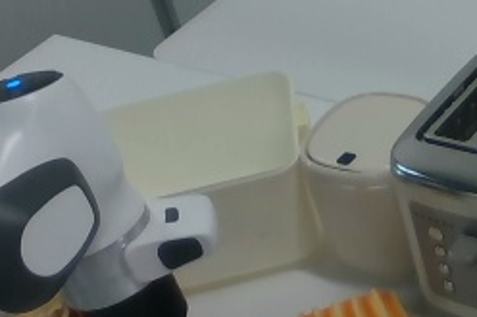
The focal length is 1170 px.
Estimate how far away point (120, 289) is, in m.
0.868
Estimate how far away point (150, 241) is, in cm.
86.6
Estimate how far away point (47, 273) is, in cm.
77.4
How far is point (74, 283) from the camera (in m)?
0.863
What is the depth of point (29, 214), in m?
0.763
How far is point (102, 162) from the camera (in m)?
0.846
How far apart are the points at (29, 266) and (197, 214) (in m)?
0.161
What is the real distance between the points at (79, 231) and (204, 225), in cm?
11.1
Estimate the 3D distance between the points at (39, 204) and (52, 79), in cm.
10.0
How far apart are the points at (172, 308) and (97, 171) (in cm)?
13.8
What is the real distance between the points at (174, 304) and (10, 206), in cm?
19.4
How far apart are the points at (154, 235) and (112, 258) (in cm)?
3.5
